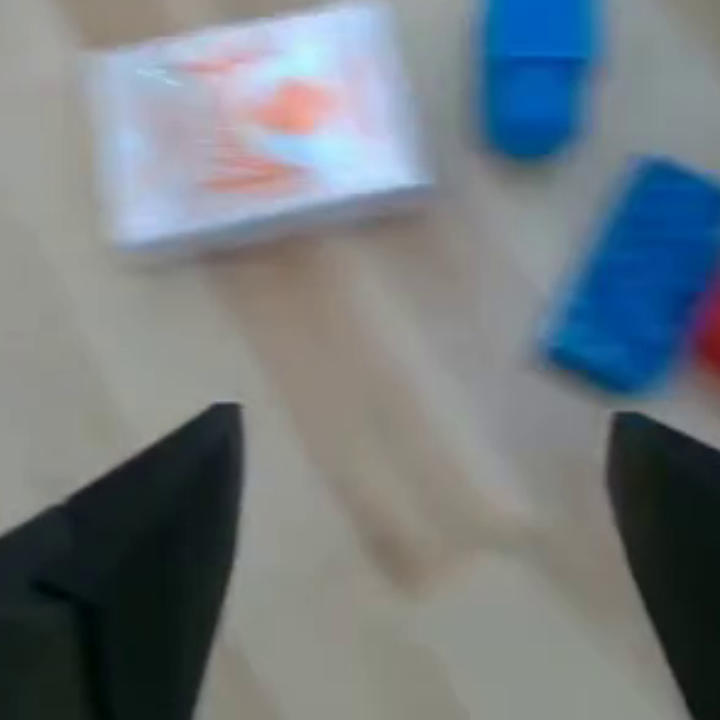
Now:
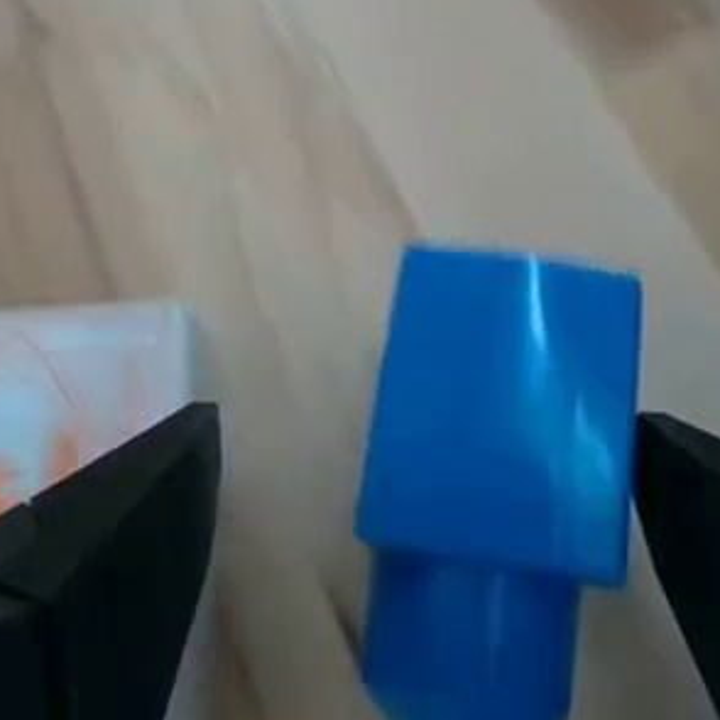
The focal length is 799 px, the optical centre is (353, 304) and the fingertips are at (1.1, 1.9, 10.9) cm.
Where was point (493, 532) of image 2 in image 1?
[546, 46]
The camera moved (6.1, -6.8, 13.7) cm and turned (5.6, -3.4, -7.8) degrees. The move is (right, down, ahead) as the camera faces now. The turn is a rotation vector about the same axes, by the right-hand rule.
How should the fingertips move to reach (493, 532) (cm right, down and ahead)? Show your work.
Same point in image 1: (546, 46)
Lens distortion: small
Corrected for the turn = (546, 46) rotated by (-5.6, 3.4, 7.8) degrees = (619, 157)
Disparity in y = 157 - 532 = -375 px
Pixels from centre = 157 - 304 = -147 px
Depth = (focal length · move down - pixels from centre · move ahead) / disparity = (799 · (-6.8) - (-147) · 13.7) / (-375) = (-5433.2 - (-2013.9)) / (-375) = -3419.3 / (-375) = 9.1 cm
Right of the camera = (x - centre x) · depth / focal length = (493 - 353) · 9.1 / 799 = 1.6 cm
Down from the camera = (y - centre y) · depth / focal length = (532 - 304) · 9.1 / 799 = 2.6 cm
Offset = (right, down, depth) - fingertips = (1.6, 2.6, 9.1) - (1.1, 1.9, 10.9) = (0.5, 0.7, -1.8) cm
If I closed now, would that point be between the fingertips? yes
